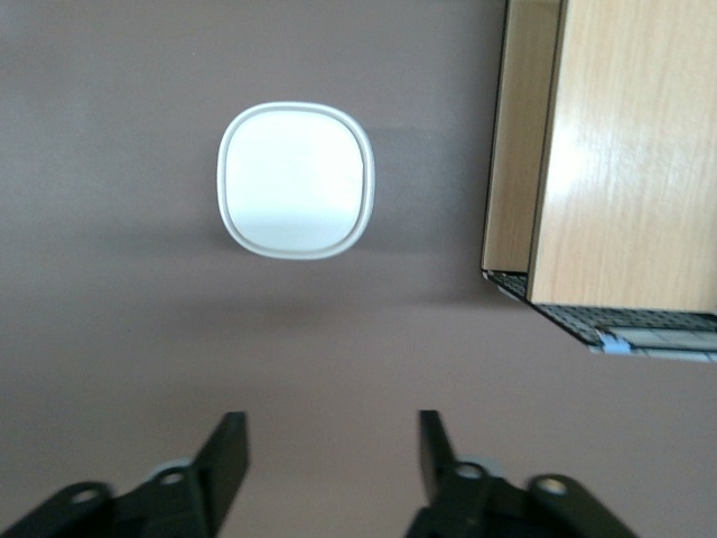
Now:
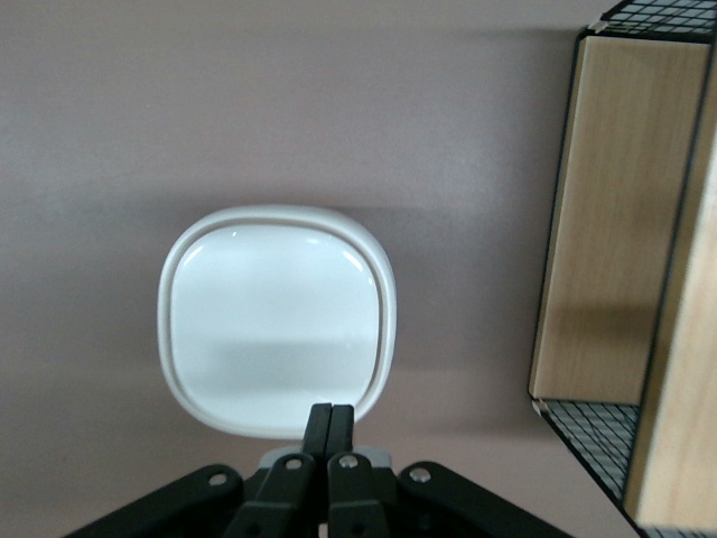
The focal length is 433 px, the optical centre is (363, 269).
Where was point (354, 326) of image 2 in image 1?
[346, 178]
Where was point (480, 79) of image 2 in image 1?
[437, 29]
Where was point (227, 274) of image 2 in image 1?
[263, 143]
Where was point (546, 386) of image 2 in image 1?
[492, 260]
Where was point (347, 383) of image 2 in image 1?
[340, 217]
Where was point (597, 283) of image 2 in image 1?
[527, 179]
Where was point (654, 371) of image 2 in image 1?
[539, 198]
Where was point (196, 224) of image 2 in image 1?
[242, 111]
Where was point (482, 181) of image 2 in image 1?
[441, 106]
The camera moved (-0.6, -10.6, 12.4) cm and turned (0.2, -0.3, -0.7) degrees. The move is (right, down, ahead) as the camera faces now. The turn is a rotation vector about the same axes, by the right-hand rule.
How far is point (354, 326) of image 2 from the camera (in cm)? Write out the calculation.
In image 1: (346, 178)
Lens distortion: small
Corrected for the turn = (346, 178) rotated by (-0.2, 0.3, 0.7) degrees = (349, 179)
Parallax in y = 179 - 326 = -147 px
Pixels from centre = 179 - 269 = -90 px
Depth = (focal length · move down - pixels from centre · move ahead) / parallax = (433 · (-10.6) - (-90) · 12.4) / (-147) = (-4589.8 - (-1116)) / (-147) = -3473.8 / (-147) = 23.6 cm
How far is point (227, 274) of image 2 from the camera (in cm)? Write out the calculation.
In image 1: (263, 143)
Lens distortion: small
Corrected for the turn = (263, 143) rotated by (-0.2, 0.3, 0.7) degrees = (267, 144)
Parallax in y = 144 - 274 = -130 px
Pixels from centre = 144 - 269 = -125 px
Depth = (focal length · move down - pixels from centre · move ahead) / parallax = (433 · (-10.6) - (-125) · 12.4) / (-130) = (-4589.8 - (-1550)) / (-130) = -3039.8 / (-130) = 23.4 cm
